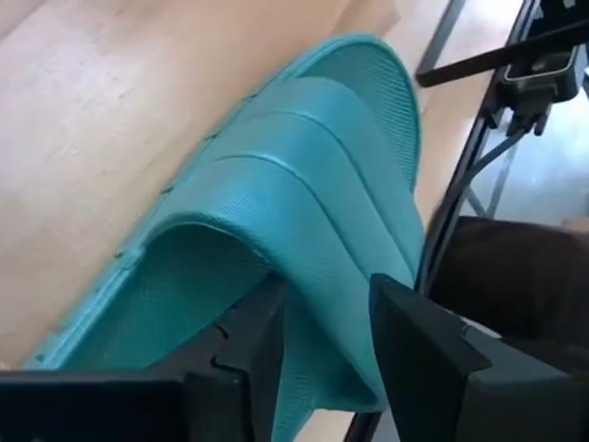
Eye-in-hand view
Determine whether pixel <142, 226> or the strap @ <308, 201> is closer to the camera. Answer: The strap @ <308, 201>
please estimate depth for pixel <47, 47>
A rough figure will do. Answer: 5 inches
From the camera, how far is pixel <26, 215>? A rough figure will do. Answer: 5 inches
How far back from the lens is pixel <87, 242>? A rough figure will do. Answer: 5 inches
